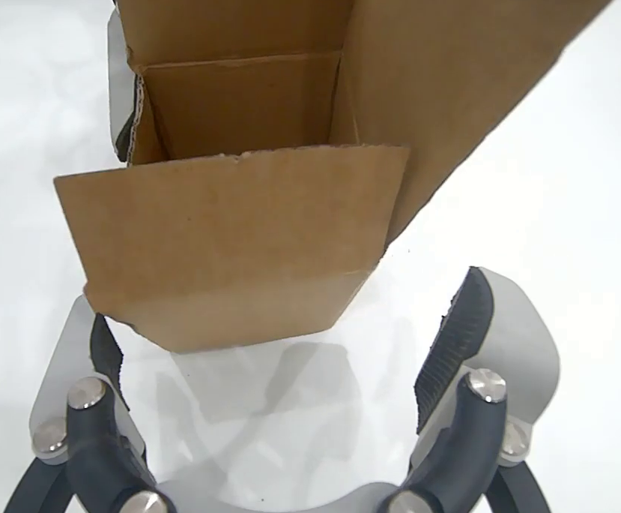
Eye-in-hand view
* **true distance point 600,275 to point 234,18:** 244 millimetres
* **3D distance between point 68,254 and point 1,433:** 83 millimetres
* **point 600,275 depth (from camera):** 222 millimetres
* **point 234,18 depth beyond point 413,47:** 23 millimetres
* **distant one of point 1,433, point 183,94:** point 1,433
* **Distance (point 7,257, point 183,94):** 132 millimetres
